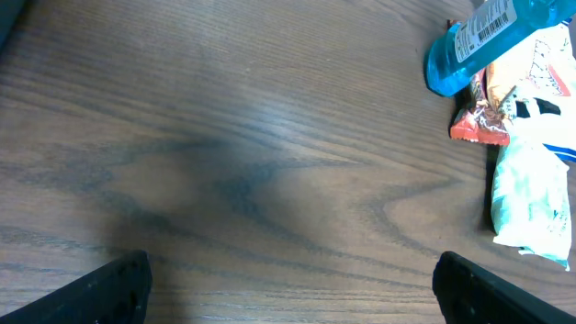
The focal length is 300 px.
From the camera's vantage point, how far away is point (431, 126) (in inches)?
11.45

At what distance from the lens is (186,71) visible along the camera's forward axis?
0.731 feet

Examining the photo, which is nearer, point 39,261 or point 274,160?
point 39,261

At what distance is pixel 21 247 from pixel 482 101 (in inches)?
14.72

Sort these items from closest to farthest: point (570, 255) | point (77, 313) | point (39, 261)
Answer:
1. point (77, 313)
2. point (39, 261)
3. point (570, 255)

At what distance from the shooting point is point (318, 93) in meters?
0.26

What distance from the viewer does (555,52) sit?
0.36 m

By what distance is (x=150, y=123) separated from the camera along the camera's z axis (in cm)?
20.1

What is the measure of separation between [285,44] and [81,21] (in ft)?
0.50

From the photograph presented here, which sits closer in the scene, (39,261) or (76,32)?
(39,261)

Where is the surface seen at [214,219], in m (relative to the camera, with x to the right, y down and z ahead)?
(-0.048, 0.038, 0.195)

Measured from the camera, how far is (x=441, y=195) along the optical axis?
267 mm

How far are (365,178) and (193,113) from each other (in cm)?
14.3

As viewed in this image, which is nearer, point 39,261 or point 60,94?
point 39,261

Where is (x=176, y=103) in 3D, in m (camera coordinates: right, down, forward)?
(-0.079, -0.042, 0.212)

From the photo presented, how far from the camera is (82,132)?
186 mm

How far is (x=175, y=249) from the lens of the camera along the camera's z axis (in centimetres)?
18.2

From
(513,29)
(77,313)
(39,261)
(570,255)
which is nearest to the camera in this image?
(77,313)

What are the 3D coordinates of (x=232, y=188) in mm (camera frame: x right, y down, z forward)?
(-38, 18, 206)

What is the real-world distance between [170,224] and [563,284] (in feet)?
1.18

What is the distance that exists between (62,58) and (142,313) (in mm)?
183

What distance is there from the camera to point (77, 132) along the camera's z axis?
185 mm

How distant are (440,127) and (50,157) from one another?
12.50 inches
